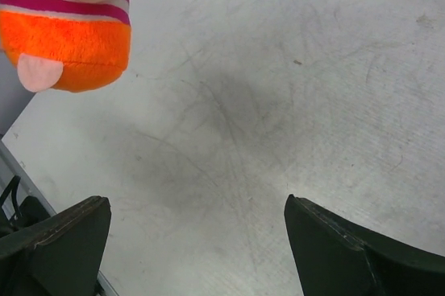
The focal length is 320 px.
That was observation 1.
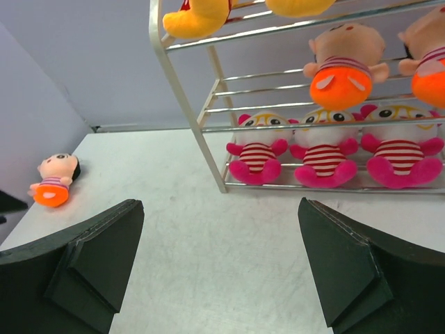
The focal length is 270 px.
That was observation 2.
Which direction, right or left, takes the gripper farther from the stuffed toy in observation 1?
right
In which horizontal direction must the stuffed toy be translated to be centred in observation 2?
left
